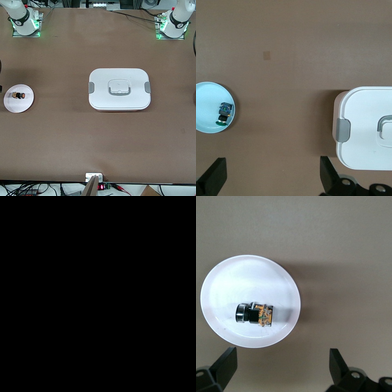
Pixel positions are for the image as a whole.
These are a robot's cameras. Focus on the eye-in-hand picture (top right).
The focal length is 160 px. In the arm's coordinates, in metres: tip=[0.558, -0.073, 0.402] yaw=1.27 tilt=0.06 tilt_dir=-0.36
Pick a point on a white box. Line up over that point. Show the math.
White box: at (365, 122)
Spot straight below the gripper: (281, 99)
Error right in the image ≈ 0.227 m
Error up in the image ≈ -0.045 m
Image right, in the arm's axes = (cos(yaw), sin(yaw)) = (cos(1.27), sin(1.27)) = (0.296, 0.955)
Image up, in the arm's axes = (-sin(yaw), cos(yaw)) = (-0.955, 0.296)
Move = error right * image right + error up * image up = 0.227 * (0.296, 0.955) + (-0.045) * (-0.955, 0.296) = (0.110, 0.203) m
Goal = tip + move = (0.558, -0.073) + (0.110, 0.203) = (0.668, 0.130) m
Length of the move = sqrt(0.110^2 + 0.203^2) = 0.231 m
Lined up before moving (within 0.02 m)? 0.231 >= 0.02, so no
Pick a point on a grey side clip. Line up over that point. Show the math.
Grey side clip: at (342, 130)
Spot straight below the gripper: (281, 99)
Error right in the image ≈ 0.166 m
Error up in the image ≈ -0.063 m
Image right, in the arm's axes = (cos(yaw), sin(yaw)) = (cos(1.27), sin(1.27)) = (0.296, 0.955)
Image up, in the arm's axes = (-sin(yaw), cos(yaw)) = (-0.955, 0.296)
Move = error right * image right + error up * image up = 0.166 * (0.296, 0.955) + (-0.063) * (-0.955, 0.296) = (0.109, 0.140) m
Goal = tip + move = (0.558, -0.073) + (0.109, 0.140) = (0.667, 0.067) m
Length of the move = sqrt(0.109^2 + 0.140^2) = 0.177 m
Lined up before moving (within 0.02 m)? 0.177 >= 0.02, so no
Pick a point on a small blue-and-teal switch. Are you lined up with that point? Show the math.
Small blue-and-teal switch: at (224, 113)
Spot straight below the gripper: (281, 99)
Error right in the image ≈ -0.197 m
Error up in the image ≈ -0.038 m
Image right, in the arm's axes = (cos(yaw), sin(yaw)) = (cos(1.27), sin(1.27)) = (0.296, 0.955)
Image up, in the arm's axes = (-sin(yaw), cos(yaw)) = (-0.955, 0.296)
Move = error right * image right + error up * image up = -0.197 * (0.296, 0.955) + (-0.038) * (-0.955, 0.296) = (-0.022, -0.199) m
Goal = tip + move = (0.558, -0.073) + (-0.022, -0.199) = (0.536, -0.272) m
Length of the move = sqrt((-0.022)^2 + (-0.199)^2) = 0.200 m
Lined up (within 0.02 m)? 0.200 >= 0.02, so no
